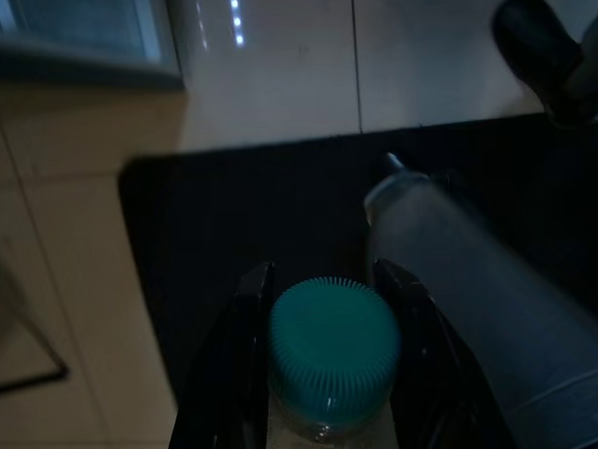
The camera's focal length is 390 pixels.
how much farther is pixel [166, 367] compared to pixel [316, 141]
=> Roughly 15.1 cm.
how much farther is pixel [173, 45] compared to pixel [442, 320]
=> Roughly 47.4 cm.
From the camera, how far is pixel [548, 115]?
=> Roughly 54.9 cm.
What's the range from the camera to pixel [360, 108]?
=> Roughly 57.9 cm.
